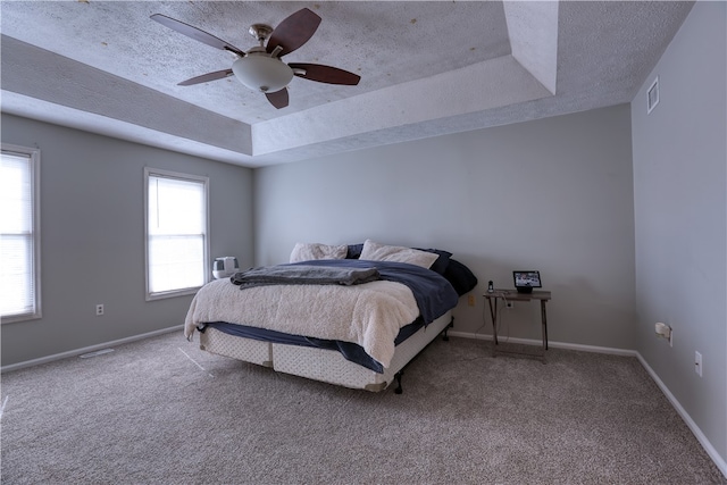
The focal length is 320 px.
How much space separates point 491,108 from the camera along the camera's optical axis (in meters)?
2.90

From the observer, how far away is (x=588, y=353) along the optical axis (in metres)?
2.94

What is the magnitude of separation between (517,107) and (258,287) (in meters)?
2.76

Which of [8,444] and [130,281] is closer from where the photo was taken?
[8,444]

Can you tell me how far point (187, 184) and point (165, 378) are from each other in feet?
8.73

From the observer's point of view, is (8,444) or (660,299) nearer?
(8,444)

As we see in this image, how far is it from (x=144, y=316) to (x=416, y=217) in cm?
347

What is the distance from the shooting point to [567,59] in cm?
217

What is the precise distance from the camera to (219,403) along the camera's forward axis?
7.09 ft

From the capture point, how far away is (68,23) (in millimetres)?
2197

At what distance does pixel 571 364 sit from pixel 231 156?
4.56 meters

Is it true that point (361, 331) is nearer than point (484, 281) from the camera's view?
Yes

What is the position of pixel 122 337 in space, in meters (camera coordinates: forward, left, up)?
(3.58, 2.72, -1.07)

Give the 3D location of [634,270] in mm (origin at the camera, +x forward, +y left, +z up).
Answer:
(2844, -2424, -254)

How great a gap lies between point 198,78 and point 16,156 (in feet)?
6.91

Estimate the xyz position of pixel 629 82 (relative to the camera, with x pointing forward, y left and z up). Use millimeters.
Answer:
(2467, -2067, 1243)

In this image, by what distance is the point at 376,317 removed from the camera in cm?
193

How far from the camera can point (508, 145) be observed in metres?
3.36

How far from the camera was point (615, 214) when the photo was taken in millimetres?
2914

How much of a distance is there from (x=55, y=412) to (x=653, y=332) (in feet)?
13.9

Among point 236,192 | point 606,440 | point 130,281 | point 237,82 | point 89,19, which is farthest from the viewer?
point 236,192

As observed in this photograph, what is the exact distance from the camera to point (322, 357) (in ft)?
7.16

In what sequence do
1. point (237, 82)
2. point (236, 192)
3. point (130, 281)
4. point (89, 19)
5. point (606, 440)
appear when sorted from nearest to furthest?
point (606, 440), point (89, 19), point (237, 82), point (130, 281), point (236, 192)
